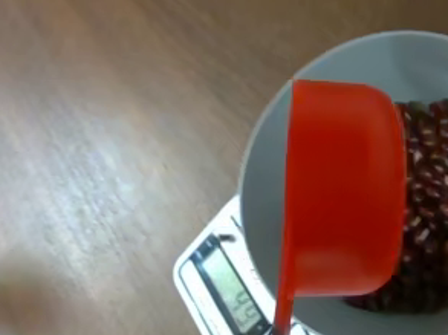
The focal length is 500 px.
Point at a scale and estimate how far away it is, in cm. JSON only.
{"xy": [227, 297], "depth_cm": 28.5}
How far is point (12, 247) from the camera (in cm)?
41.5
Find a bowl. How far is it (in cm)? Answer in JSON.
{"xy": [424, 68], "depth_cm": 20.1}
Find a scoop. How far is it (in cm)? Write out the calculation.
Pixel: (346, 144)
Opposite edges: (284, 217), (402, 226)
Apparent size = √((402 − 284)² + (226 − 217)²) = 118 px
True size ≈ 2.5 cm
Depth = focal length × true size / apparent size = 500 × 2.5 / 118 = 10.6 cm
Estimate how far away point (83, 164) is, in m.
0.393
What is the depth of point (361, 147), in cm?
10.3
